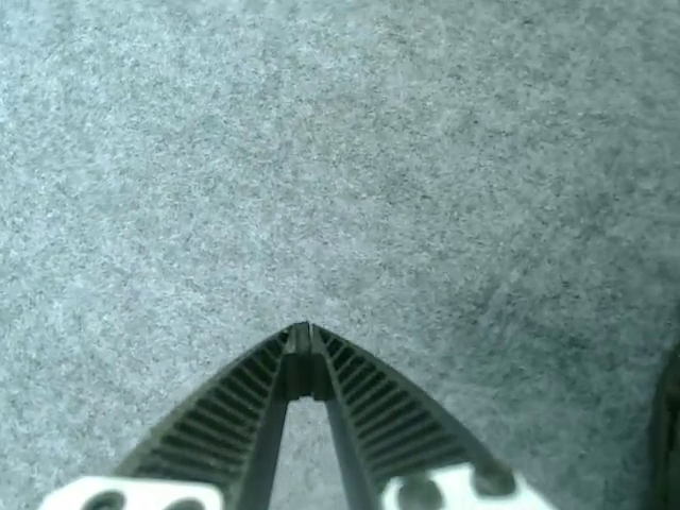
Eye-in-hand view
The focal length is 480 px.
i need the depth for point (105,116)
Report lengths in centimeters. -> Relative to the camera, point (105,116) sits at a depth of 26 centimeters.
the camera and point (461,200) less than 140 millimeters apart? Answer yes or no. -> No
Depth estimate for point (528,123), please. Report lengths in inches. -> From the viewpoint of this photo, point (528,123) is 9 inches away.
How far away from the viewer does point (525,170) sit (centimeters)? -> From the viewpoint of this photo, point (525,170) is 23 centimeters away.
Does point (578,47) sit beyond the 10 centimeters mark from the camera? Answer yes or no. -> Yes
